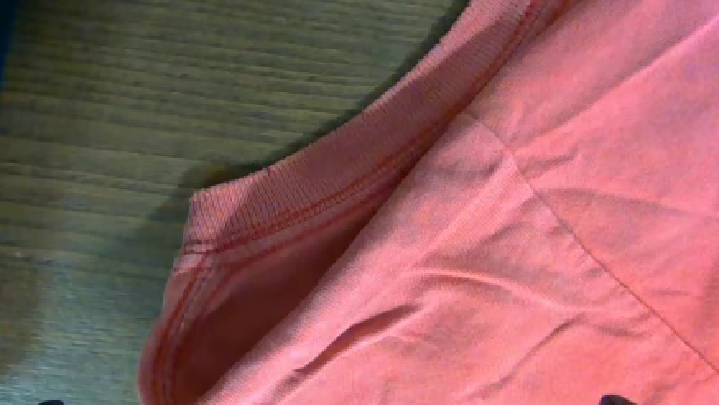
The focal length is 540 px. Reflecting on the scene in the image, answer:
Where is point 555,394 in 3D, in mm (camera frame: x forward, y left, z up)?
(174, -64, -63)

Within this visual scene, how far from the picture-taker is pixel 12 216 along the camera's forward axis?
0.470 feet

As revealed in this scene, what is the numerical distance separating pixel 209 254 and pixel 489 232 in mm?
83

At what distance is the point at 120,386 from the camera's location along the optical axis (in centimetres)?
15.4

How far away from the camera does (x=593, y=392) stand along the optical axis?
0.176 metres

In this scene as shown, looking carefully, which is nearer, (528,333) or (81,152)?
(81,152)

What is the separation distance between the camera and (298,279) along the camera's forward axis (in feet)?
0.512

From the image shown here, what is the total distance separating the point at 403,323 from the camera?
0.163 meters

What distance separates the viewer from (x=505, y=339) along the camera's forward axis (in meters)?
0.169

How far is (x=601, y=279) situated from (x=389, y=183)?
0.076 m

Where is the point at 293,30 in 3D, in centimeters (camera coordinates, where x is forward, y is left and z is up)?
(14.8, 1.8, 4.7)

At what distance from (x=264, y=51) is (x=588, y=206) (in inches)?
4.21

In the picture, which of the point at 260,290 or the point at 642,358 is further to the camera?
the point at 642,358

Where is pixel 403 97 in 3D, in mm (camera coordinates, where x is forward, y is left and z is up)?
(155, -12, 29)

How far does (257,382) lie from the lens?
15.1 centimetres

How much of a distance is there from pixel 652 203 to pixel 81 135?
0.170 metres

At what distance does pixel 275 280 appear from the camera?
0.509ft

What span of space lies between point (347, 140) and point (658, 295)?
0.372 ft

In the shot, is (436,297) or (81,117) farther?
(436,297)

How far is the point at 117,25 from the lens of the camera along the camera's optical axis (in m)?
0.141

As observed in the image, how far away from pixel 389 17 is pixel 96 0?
0.078 metres
